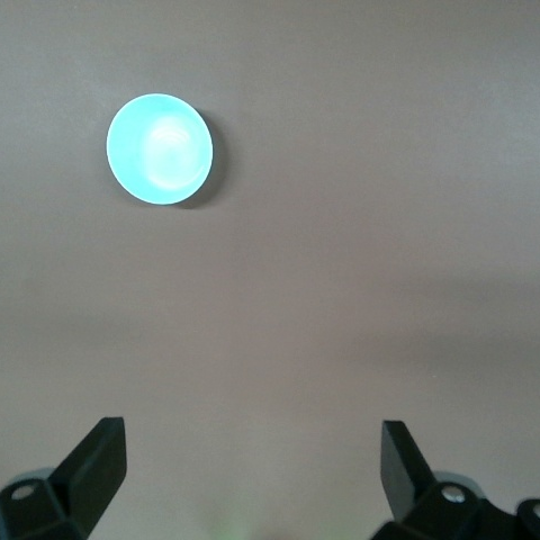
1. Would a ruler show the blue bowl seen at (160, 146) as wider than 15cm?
no
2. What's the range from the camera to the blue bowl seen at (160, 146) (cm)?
It's 51.5cm away.
